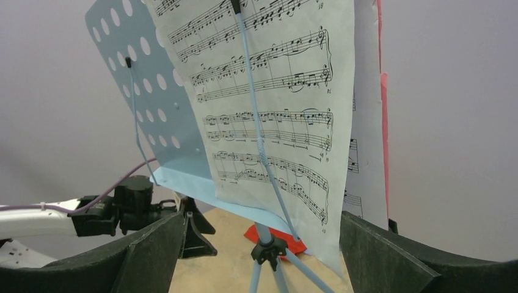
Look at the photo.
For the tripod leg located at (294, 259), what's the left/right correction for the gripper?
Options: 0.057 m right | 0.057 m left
0.057 m right
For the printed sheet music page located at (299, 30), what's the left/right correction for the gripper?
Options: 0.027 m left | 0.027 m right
0.027 m right
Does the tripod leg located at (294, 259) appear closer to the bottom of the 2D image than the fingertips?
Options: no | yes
yes
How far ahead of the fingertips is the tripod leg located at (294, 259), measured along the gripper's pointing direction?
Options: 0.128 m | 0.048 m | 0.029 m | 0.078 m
0.128 m
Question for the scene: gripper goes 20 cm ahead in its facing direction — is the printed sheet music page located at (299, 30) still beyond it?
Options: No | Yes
No
